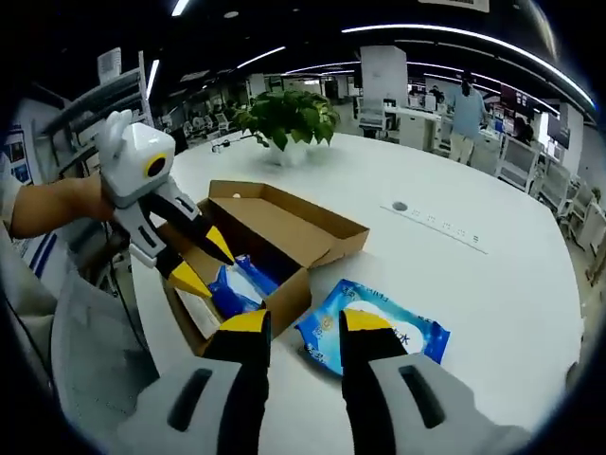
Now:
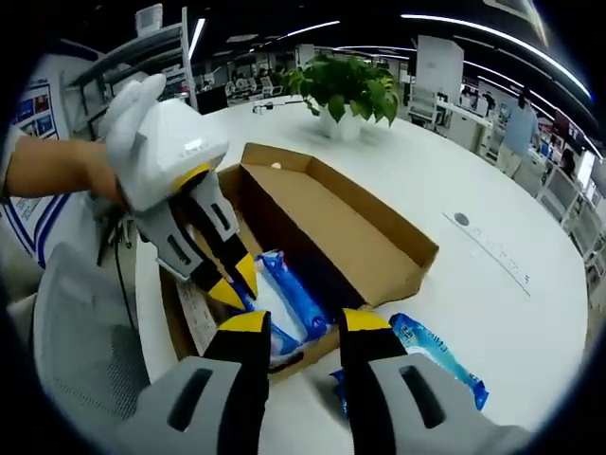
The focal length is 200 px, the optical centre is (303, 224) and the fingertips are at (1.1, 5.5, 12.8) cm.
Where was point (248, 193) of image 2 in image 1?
[219, 219]
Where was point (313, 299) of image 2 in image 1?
[273, 280]
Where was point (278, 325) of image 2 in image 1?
[251, 299]
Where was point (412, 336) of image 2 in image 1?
[354, 294]
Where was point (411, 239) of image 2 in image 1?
[342, 226]
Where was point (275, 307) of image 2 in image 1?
[246, 290]
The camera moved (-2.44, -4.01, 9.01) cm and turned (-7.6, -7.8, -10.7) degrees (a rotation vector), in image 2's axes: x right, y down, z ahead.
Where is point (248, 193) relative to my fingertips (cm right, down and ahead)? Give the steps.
Match in image 1: (219, 219)
Lens distortion: small
With the camera's turn undone = (219, 219) rotated by (7.6, 7.8, 10.7) degrees = (253, 180)
Shift in y = 180 - 193 = -13 px
Pixels from centre = 180 - 224 = -44 px
Depth = (focal length * move down - pixels from centre * move ahead) / shift = (200 * (-4.01) - (-44) * 9.01) / (-13) = (-802 - (-396.44)) / (-13) = -405.56 / (-13) = 31.2 cm
Right of the camera: about -8.9 cm
Down from the camera: about -4.9 cm
Offset = (right, down, depth) - fingertips = (-8.9, -4.9, 31.2) - (1.1, 5.5, 12.8) = (-10.0, -10.4, 18.4) cm
Would the fingertips close on that exact spot? no
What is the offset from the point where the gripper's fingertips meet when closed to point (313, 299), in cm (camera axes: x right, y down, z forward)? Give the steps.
Match in image 1: (273, 280)
Lens distortion: small
With the camera's turn undone = (273, 280) rotated by (7.6, 7.8, 10.7) degrees = (294, 248)
Shift in y = 248 - 299 = -51 px
Pixels from centre = 248 - 224 = 24 px
Depth = (focal length * move down - pixels from centre * move ahead) / shift = (200 * (-4.01) - 24 * 9.01) / (-51) = (-802 - 216.24) / (-51) = -1018.24 / (-51) = 20.0 cm
Right of the camera: about 1.0 cm
Down from the camera: about 7.9 cm
Offset = (right, down, depth) - fingertips = (1.0, 7.9, 20.0) - (1.1, 5.5, 12.8) = (-0.1, 2.4, 7.2) cm
Would the fingertips close on that exact spot? no
